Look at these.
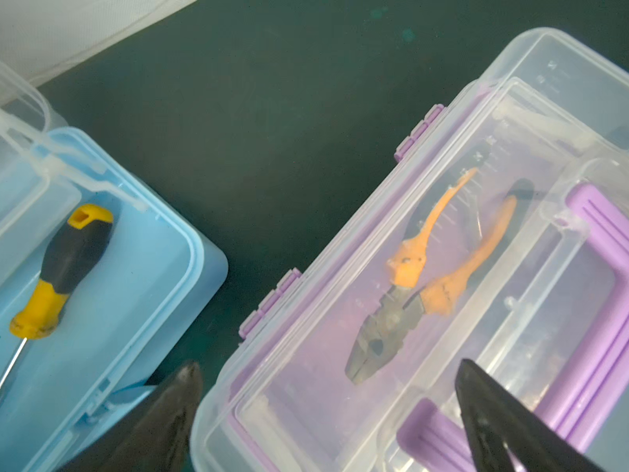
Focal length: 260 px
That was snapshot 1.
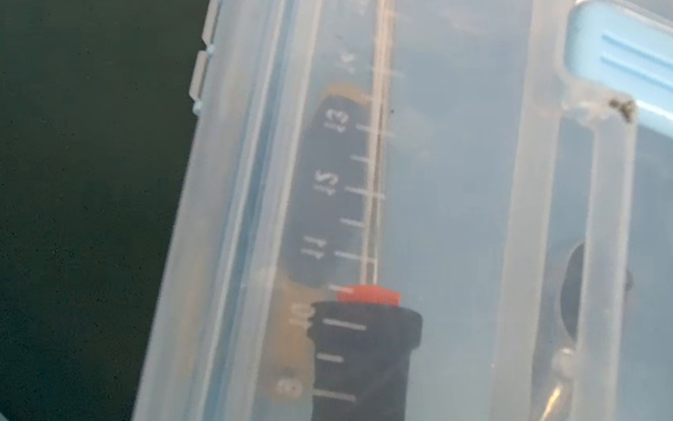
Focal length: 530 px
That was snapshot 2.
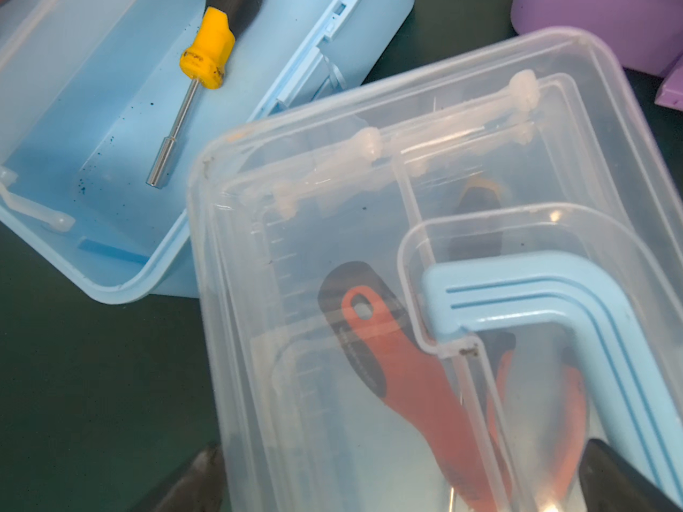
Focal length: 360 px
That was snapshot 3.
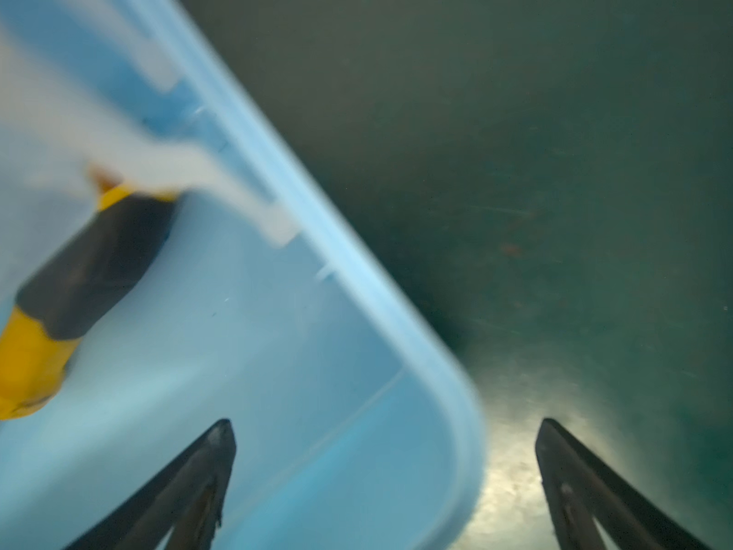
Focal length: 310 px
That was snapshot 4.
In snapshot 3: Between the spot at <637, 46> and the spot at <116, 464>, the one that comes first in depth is the spot at <637, 46>.
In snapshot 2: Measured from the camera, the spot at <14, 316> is 19.4 centimeters away.
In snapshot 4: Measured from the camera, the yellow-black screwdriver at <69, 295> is 11.2 centimeters away.
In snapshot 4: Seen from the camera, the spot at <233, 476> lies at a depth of 13.5 centimeters.
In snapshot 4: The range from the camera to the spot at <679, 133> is 11.1 centimeters.
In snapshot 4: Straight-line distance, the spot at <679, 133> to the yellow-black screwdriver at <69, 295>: 23.1 centimeters.
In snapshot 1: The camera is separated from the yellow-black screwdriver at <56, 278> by 22.4 centimeters.
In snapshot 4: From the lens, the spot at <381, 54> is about 12.2 centimeters away.
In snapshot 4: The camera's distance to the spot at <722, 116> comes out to 10.9 centimeters.
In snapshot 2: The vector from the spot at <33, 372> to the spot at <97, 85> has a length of 10.0 centimeters.
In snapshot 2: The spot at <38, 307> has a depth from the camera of 19.5 centimeters.
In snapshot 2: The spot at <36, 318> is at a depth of 19.4 centimeters.
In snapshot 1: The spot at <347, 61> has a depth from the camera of 26.5 centimeters.
